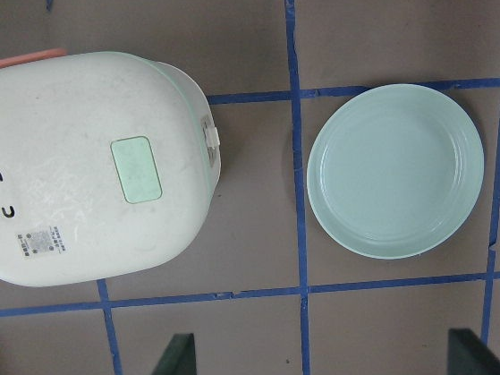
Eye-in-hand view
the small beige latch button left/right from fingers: left: 8.1 centimetres
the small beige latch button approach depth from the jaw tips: 21.8 centimetres
